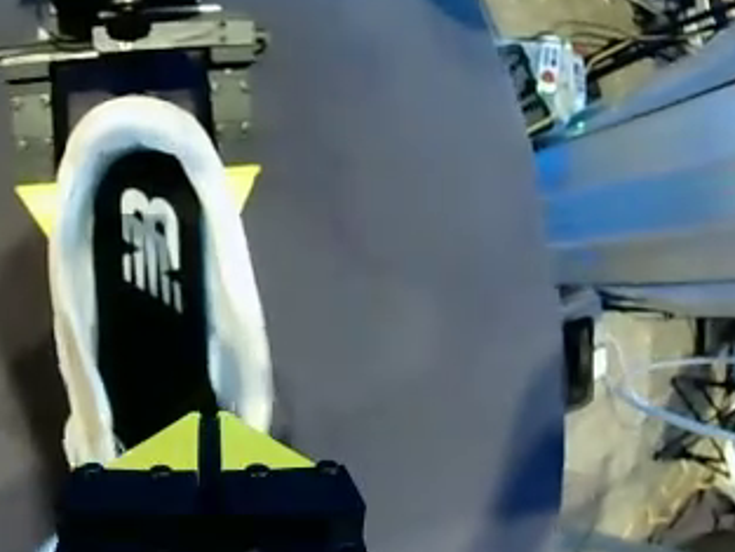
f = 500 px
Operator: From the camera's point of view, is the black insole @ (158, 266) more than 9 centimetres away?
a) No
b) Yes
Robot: b
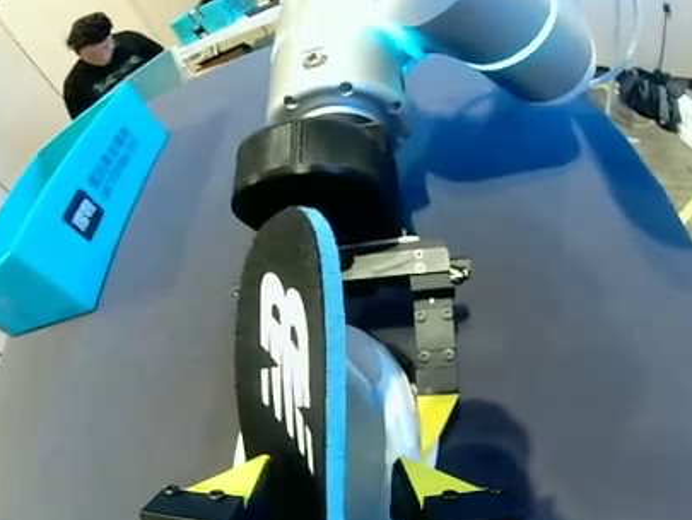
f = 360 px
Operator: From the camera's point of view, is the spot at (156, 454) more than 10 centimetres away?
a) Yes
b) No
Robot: a
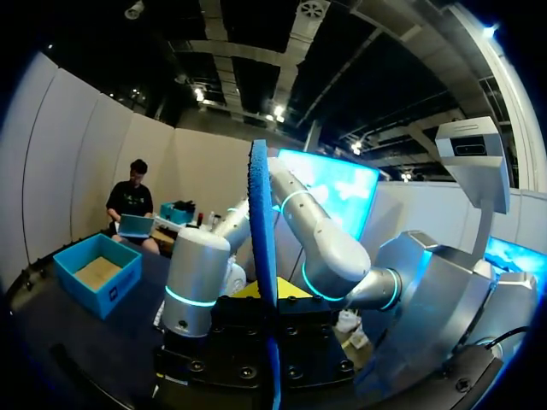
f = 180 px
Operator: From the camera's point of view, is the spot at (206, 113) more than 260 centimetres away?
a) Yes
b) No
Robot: a
